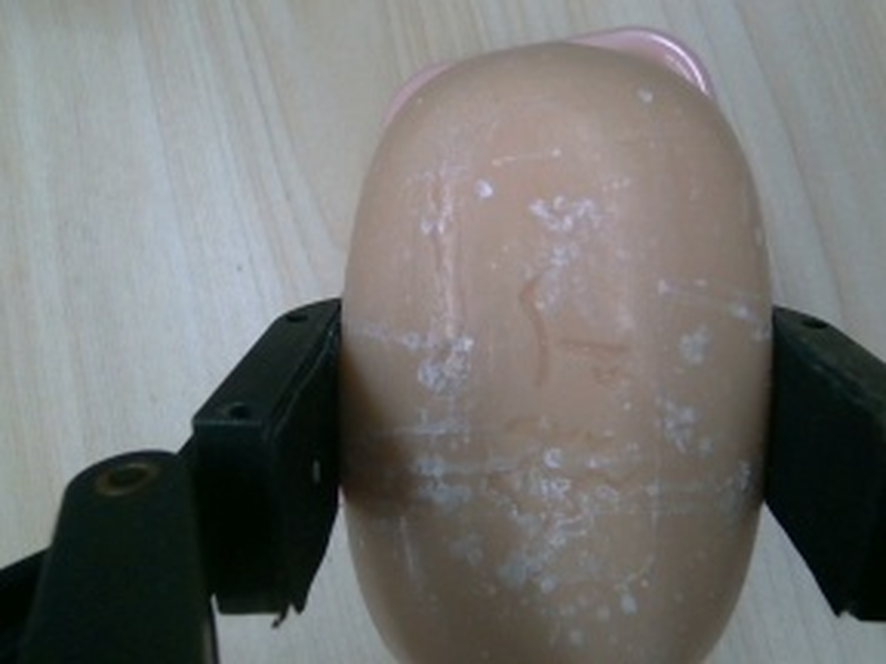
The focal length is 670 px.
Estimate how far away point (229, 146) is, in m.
0.205
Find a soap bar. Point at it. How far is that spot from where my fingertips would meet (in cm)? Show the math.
Where the fingertips would meet: pixel (531, 346), depth ≈ 11.2 cm
Soap bar: pixel (555, 351), depth ≈ 6.7 cm
Ahead = object depth − fingertip depth = 6.7 − 11.2 = -4.5 cm
Right of the fingertips ≈ -0.1 cm
Down from the fingertips ≈ -0.3 cm
Straight-line distance = √(ahead² + right² + down²) = √((-4.5)² + (-0.1)² + (-0.3)²) = 4.5 cm
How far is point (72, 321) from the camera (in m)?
0.200
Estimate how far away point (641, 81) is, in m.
0.075
